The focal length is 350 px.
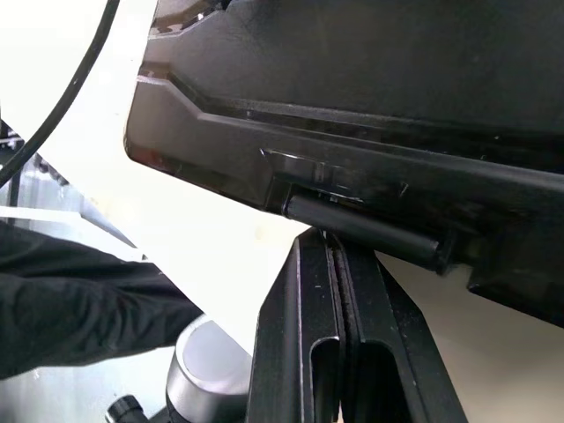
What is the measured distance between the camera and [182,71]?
110mm

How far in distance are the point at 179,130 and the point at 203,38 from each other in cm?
2.9

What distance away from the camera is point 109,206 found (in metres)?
0.190

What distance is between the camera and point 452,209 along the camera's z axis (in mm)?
65

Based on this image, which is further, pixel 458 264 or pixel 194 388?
pixel 194 388

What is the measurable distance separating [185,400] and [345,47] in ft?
0.961

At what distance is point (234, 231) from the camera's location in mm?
121

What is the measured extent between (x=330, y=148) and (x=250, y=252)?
5.1 centimetres

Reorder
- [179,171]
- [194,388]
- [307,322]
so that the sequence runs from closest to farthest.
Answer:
1. [307,322]
2. [179,171]
3. [194,388]

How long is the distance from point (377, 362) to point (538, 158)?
4.4 cm

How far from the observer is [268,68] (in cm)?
9.0

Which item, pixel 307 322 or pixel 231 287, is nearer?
pixel 307 322

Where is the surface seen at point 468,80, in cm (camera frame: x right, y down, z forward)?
(3.5, -2.4, 6.4)

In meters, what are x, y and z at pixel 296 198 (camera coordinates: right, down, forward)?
(0.004, -0.003, 0.080)

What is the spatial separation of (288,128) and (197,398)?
0.874 feet

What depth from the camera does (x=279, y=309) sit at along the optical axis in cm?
6.4

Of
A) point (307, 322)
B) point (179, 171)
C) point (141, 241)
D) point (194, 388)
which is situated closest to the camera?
point (307, 322)

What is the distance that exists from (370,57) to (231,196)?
49mm

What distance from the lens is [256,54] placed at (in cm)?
9.3

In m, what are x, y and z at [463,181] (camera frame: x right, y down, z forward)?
(0.035, -0.005, 0.064)

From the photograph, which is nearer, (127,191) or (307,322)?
(307,322)

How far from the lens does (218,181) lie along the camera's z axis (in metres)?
0.099

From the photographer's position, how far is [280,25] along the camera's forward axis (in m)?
0.093
